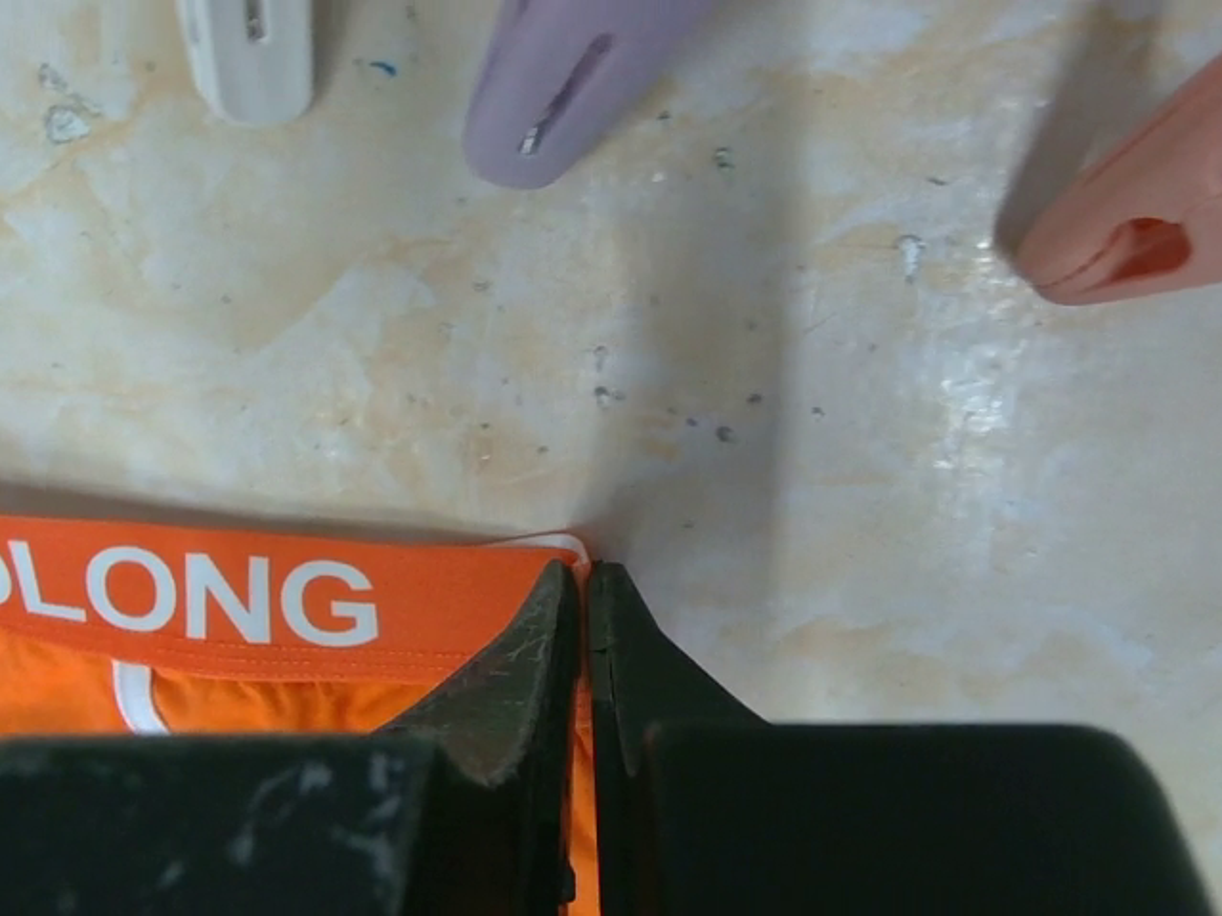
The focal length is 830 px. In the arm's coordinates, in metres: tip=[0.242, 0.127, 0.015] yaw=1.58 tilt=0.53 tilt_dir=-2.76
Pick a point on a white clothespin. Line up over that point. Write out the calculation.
White clothespin: pixel (259, 79)
Where the gripper would land: (596, 564)
Error right in the image ≈ -0.047 m
Error up in the image ≈ 0.081 m
Image right, in the arm's axes = (cos(yaw), sin(yaw)) = (cos(1.58), sin(1.58)) = (-0.009, 1.000)
Image up, in the arm's axes = (-sin(yaw), cos(yaw)) = (-1.000, -0.009)
Move = error right × image right + error up × image up = -0.047 × (-0.009, 1.000) + 0.081 × (-1.000, -0.009) = (-0.081, -0.048) m
New position = tip + move = (0.242, 0.127) + (-0.081, -0.048) = (0.161, 0.079) m
Distance to move = √((-0.081)² + (-0.048)²) = 0.094 m
Lined up before the move (within 0.02 m)? 0.094 ≥ 0.02, so no
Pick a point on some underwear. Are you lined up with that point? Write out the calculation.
Underwear: pixel (0, 628)
Where the gripper would land: (596, 564)
Error right in the image ≈ -0.121 m
Error up in the image ≈ -0.021 m
Image right, in the arm's axes = (cos(yaw), sin(yaw)) = (cos(1.58), sin(1.58)) = (-0.009, 1.000)
Image up, in the arm's axes = (-sin(yaw), cos(yaw)) = (-1.000, -0.009)
Move = error right × image right + error up × image up = -0.121 × (-0.009, 1.000) + (-0.021) × (-1.000, -0.009) = (0.022, -0.121) m
New position = tip + move = (0.242, 0.127) + (0.022, -0.121) = (0.264, 0.006) m
Distance to move = √(0.022² + (-0.121)²) = 0.123 m
Lined up (within 0.02 m)? 0.123 ≥ 0.02, so no
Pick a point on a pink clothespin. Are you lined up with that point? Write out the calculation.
Pink clothespin: pixel (580, 50)
Where the gripper would land: (596, 564)
Error right in the image ≈ 0.006 m
Error up in the image ≈ 0.082 m
Image right, in the arm's axes = (cos(yaw), sin(yaw)) = (cos(1.58), sin(1.58)) = (-0.009, 1.000)
Image up, in the arm's axes = (-sin(yaw), cos(yaw)) = (-1.000, -0.009)
Move = error right × image right + error up × image up = 0.006 × (-0.009, 1.000) + 0.082 × (-1.000, -0.009) = (-0.082, 0.005) m
New position = tip + move = (0.242, 0.127) + (-0.082, 0.005) = (0.160, 0.132) m
Distance to move = √((-0.082)² + 0.005²) = 0.082 m
Lined up (within 0.02 m)? 0.082 ≥ 0.02, so no
